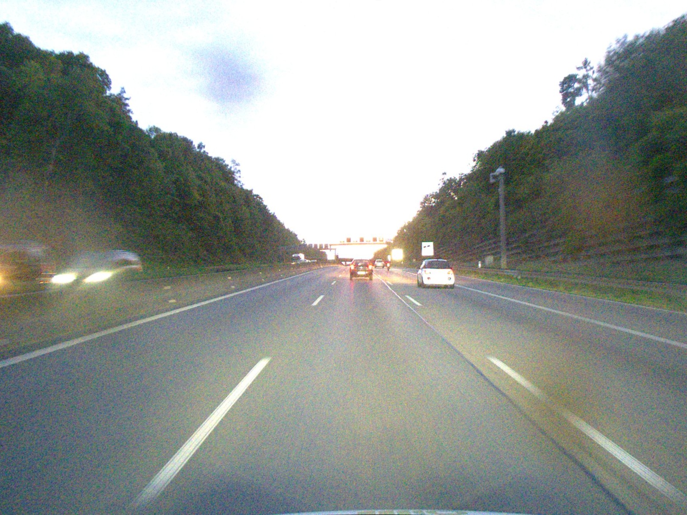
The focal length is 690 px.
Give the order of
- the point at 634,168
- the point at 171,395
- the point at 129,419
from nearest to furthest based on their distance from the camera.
the point at 129,419, the point at 171,395, the point at 634,168

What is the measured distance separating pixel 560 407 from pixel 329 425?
8.24ft

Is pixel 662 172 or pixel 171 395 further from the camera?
pixel 662 172

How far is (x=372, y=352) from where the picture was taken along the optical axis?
1124 cm

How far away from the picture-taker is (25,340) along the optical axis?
11987 millimetres

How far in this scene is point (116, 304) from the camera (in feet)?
55.7

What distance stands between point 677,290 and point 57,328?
1865 cm

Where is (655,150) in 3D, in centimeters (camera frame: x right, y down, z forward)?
(1746, -570, 3806)

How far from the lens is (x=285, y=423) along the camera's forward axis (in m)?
6.45

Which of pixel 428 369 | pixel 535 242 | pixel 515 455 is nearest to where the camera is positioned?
pixel 515 455

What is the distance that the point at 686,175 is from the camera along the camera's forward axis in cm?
3161

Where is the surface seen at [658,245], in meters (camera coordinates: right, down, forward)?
(15.74, -0.57, 34.00)

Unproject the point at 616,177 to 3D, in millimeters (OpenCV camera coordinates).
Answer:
(17541, -4884, 43824)

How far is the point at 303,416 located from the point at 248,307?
49.1 feet

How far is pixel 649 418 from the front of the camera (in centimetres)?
651

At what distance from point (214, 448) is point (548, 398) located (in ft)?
12.6

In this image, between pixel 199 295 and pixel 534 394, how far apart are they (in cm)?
1875

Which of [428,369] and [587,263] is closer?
[428,369]

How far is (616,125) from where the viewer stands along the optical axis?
55.9 metres

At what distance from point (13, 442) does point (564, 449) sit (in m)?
4.55

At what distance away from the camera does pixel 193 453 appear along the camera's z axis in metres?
5.47

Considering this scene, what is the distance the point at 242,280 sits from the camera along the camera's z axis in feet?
116
